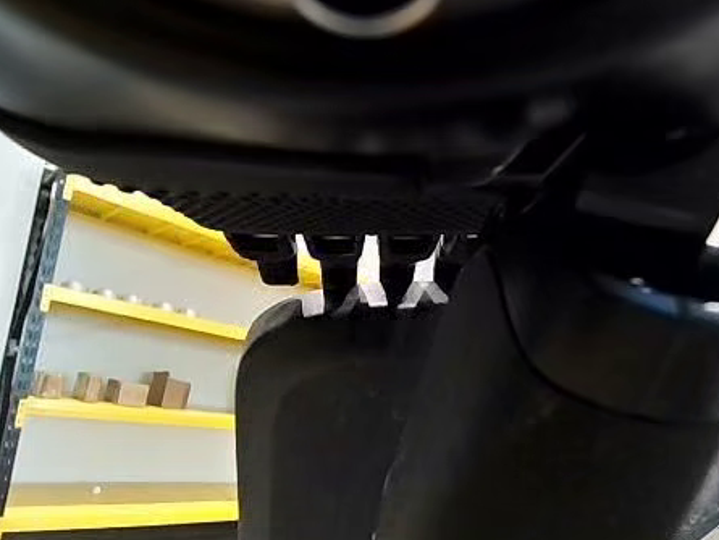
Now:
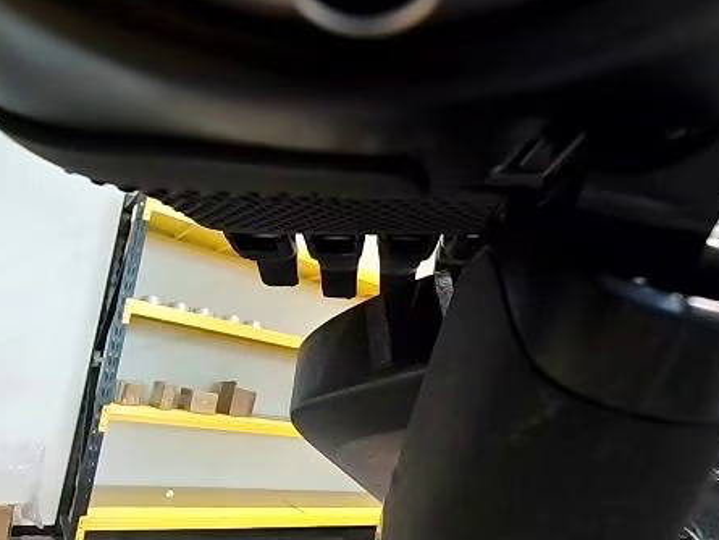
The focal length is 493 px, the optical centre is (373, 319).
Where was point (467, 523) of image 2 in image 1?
on the gripper
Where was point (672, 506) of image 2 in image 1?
on the gripper
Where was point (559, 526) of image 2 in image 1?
on the gripper
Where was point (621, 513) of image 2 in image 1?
on the gripper
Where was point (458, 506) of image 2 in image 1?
on the gripper
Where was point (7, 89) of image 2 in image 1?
on the gripper
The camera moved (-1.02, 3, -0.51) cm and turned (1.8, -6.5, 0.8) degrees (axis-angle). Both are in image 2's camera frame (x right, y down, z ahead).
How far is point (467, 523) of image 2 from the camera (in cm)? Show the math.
Same point in image 1: it moves with the camera, so can't triangulate
Depth by eye: about 7.5 cm
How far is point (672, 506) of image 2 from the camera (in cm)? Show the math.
Same point in image 1: it moves with the camera, so can't triangulate
Depth by eye: about 6.8 cm
